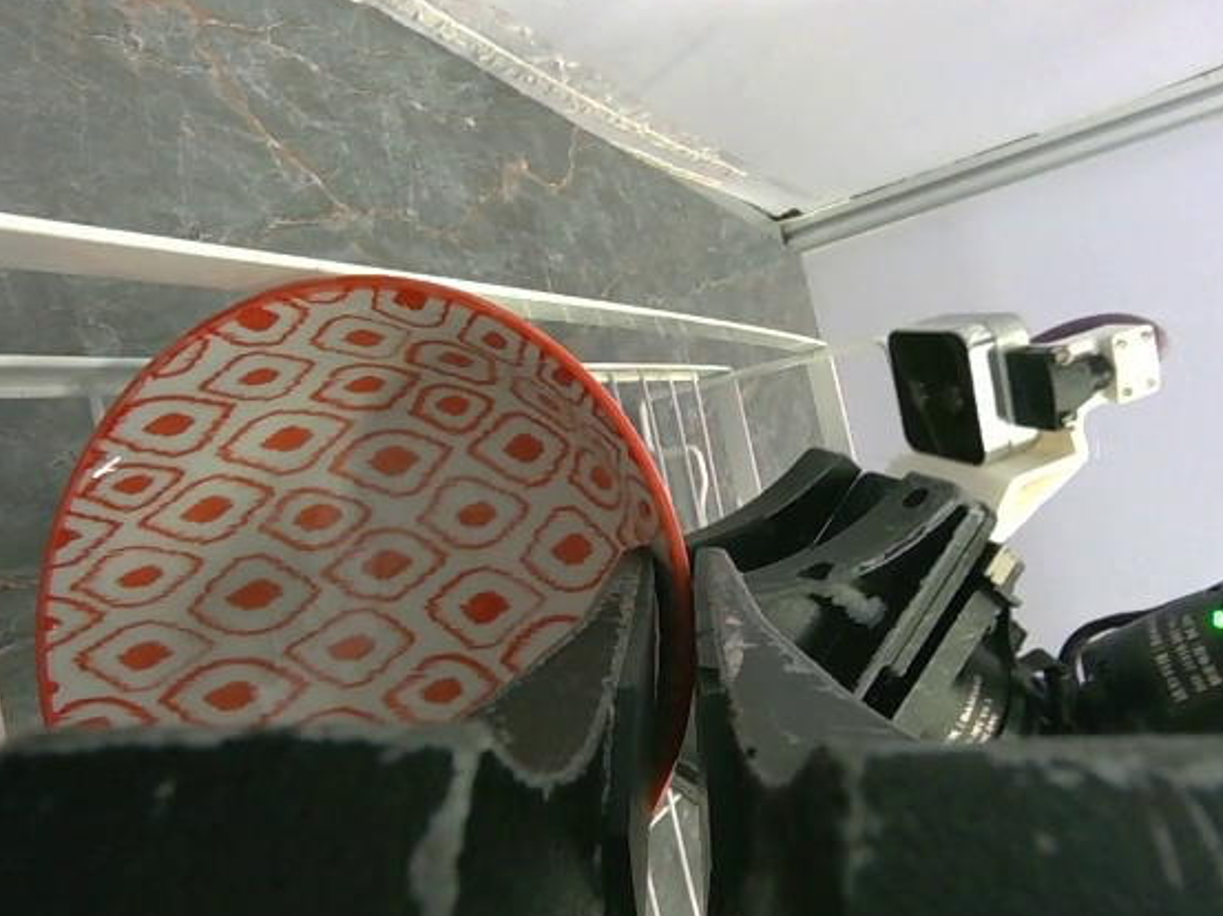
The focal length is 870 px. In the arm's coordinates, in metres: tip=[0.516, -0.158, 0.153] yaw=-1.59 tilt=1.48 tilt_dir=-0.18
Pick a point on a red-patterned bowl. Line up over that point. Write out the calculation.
Red-patterned bowl: at (359, 496)
Where the gripper would land: (469, 605)
Error right in the image ≈ -0.017 m
Error up in the image ≈ 0.020 m
Image right, in the arm's axes = (cos(yaw), sin(yaw)) = (cos(-1.59), sin(-1.59)) = (-0.019, -1.000)
Image up, in the arm's axes = (-sin(yaw), cos(yaw)) = (1.000, -0.019)
Move = error right × image right + error up × image up = -0.017 × (-0.019, -1.000) + 0.020 × (1.000, -0.019) = (0.020, 0.017) m
Target = tip + move = (0.516, -0.158) + (0.020, 0.017) = (0.536, -0.141) m
Length of the move = √(0.020² + 0.017²) = 0.026 m
Already lined up (within 0.02 m)? 0.026 ≥ 0.02, so no
